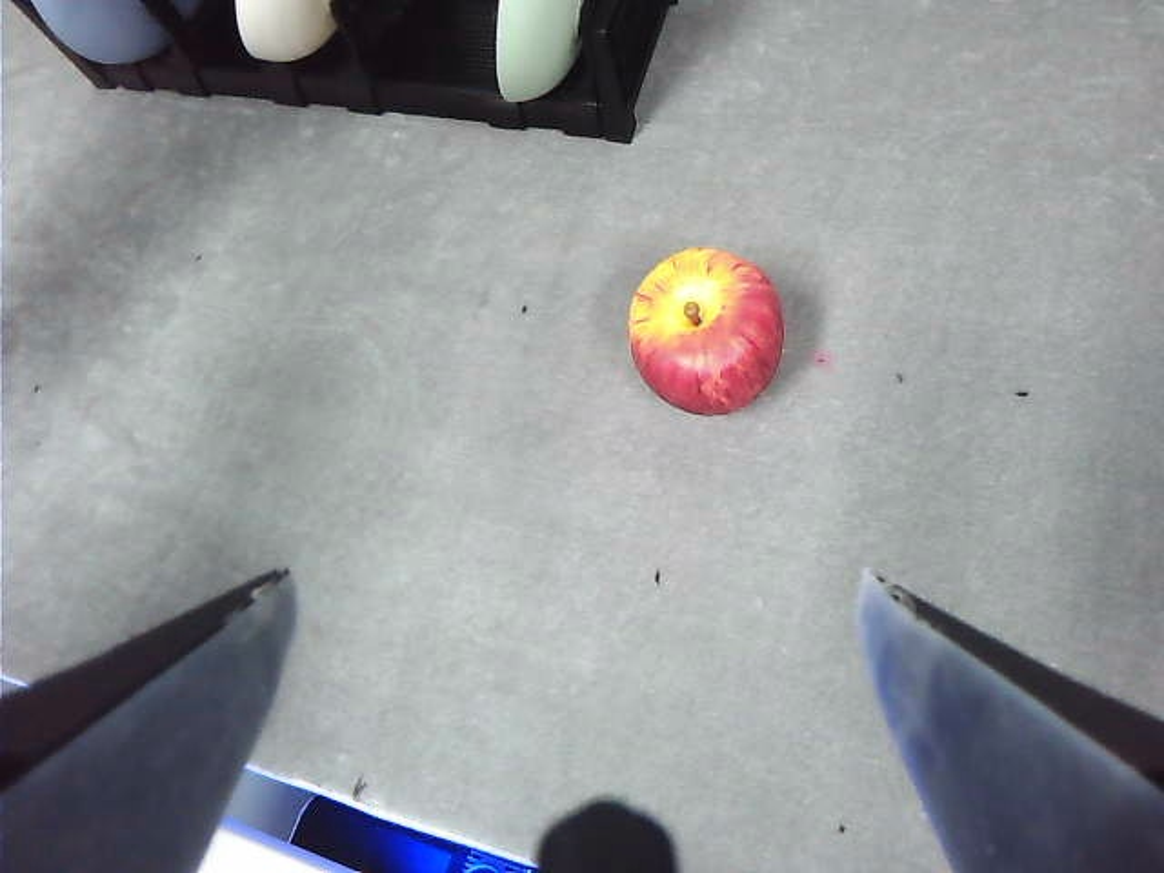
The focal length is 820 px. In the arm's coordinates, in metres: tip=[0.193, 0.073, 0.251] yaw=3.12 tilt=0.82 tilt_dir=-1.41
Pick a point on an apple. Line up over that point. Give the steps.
Apple: at (704, 326)
Spot straight below the gripper: (696, 732)
Error right in the picture ≈ 0.016 m
Error up in the picture ≈ 0.158 m
Picture right, in the arm's axes = (cos(yaw), sin(yaw)) = (cos(3.12), sin(3.12)) = (-1.000, 0.022)
Picture up, in the arm's axes = (-sin(yaw), cos(yaw)) = (-0.022, -1.000)
Move = error right × picture right + error up × picture up = 0.016 × (-1.000, 0.022) + 0.158 × (-0.022, -1.000) = (-0.019, -0.158) m
Goal = tip + move = (0.193, 0.073) + (-0.019, -0.158) = (0.174, -0.085) m
Distance to move = √((-0.019)² + (-0.158)²) = 0.159 m
Lined up before moving (within 0.02 m)? 0.159 ≥ 0.02, so no
